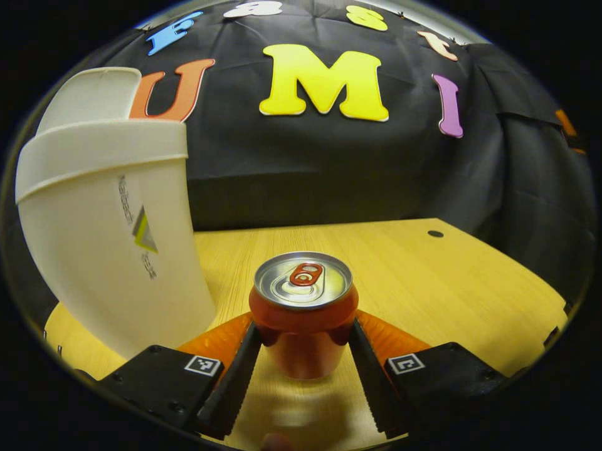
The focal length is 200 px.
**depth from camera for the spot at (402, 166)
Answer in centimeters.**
50.8

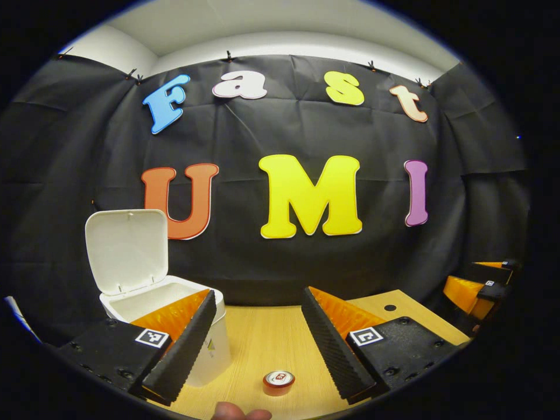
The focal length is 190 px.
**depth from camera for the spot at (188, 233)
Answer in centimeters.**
56.2

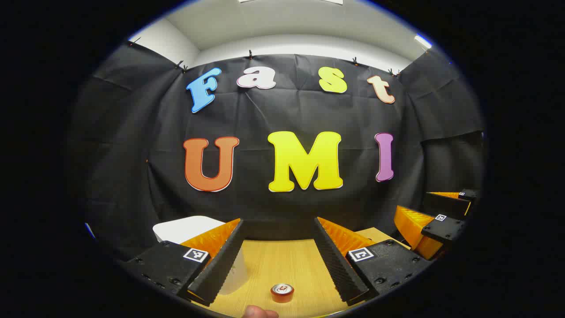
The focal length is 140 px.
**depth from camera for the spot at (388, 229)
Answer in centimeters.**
52.1

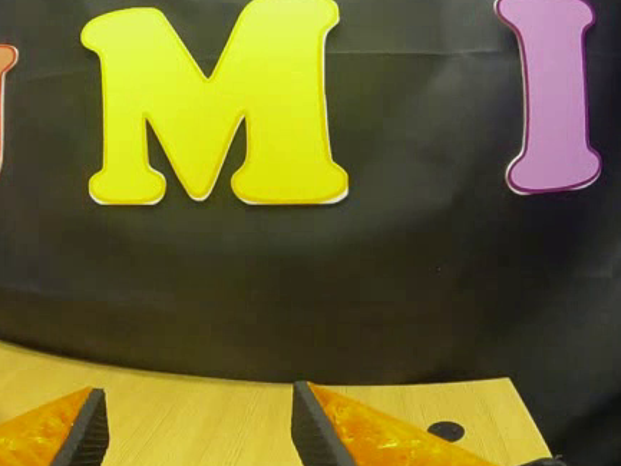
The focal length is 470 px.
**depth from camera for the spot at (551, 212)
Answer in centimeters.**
58.3

